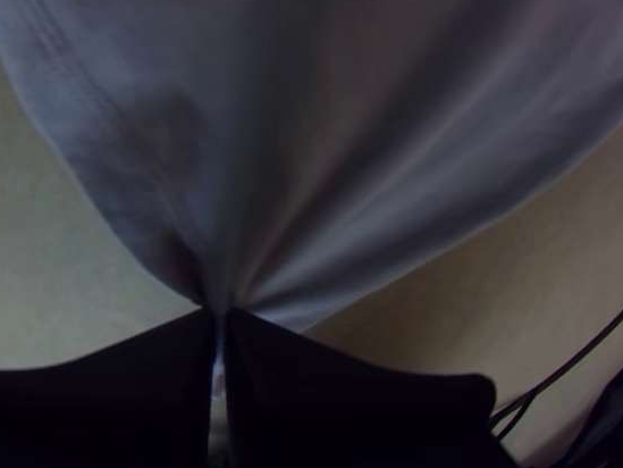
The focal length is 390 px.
Which is at less depth: point [518, 99] or point [491, 220]? Reply in plain English.
Comparing point [518, 99] and point [491, 220], the smaller distance from the camera belongs to point [518, 99].

Which of these is closer to the viewer: point [154, 85] or point [346, 268]? Reply in plain English.
Of point [154, 85] and point [346, 268], the camera is closer to point [154, 85].

Work out how far point [305, 77] is from the camera's viewpoint. Reply in plain English.
Seen from the camera, point [305, 77] lies at a depth of 9.7 centimeters.

